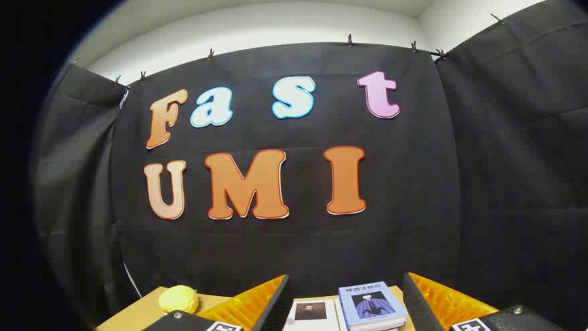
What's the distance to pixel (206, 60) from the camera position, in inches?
Pixel (206, 60) sits about 41.2 in away.
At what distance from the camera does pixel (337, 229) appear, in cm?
83.9 cm.
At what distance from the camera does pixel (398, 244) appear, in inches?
Close to 31.5 in.
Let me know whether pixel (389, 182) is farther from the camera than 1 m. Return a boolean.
false
